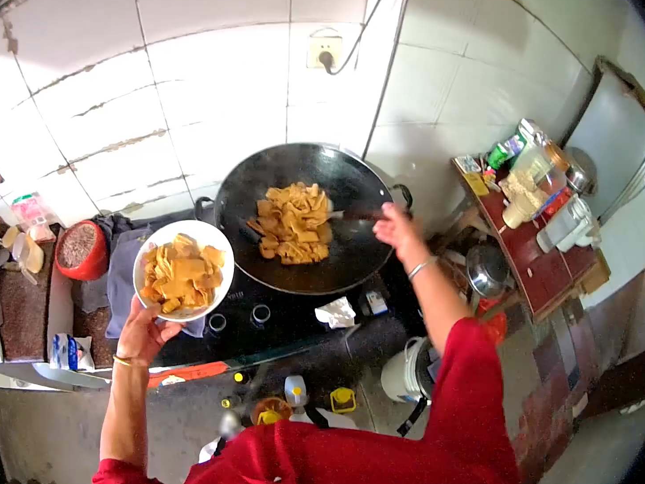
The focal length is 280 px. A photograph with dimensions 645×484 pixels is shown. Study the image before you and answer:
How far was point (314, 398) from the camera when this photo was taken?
1.157 meters

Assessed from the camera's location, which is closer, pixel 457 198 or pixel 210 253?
pixel 210 253

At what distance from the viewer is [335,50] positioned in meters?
0.576

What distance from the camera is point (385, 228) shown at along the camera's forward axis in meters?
0.563

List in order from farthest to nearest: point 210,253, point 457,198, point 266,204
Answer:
point 457,198 → point 266,204 → point 210,253

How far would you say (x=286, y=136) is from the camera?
786mm

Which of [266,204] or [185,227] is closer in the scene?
[185,227]

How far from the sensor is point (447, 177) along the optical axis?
1.183 meters

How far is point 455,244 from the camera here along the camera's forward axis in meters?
1.665

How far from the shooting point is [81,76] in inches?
13.34

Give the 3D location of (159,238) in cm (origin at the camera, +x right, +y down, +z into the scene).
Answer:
(-29.9, -0.5, 44.6)

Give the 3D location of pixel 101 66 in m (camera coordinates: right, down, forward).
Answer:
(-0.454, -0.381, 0.352)

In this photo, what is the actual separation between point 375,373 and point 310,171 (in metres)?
0.980

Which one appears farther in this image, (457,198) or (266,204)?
(457,198)

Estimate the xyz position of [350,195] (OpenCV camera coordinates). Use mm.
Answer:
(76, -125, 734)

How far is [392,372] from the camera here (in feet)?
3.955

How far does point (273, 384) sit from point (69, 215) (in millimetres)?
1104

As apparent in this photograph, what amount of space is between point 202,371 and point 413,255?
3.460 ft

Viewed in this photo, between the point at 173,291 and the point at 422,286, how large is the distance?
0.409 metres

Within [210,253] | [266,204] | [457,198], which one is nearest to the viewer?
[210,253]

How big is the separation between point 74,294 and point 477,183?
147.5cm

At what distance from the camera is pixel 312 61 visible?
23.10 inches

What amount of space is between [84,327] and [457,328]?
3.278 ft
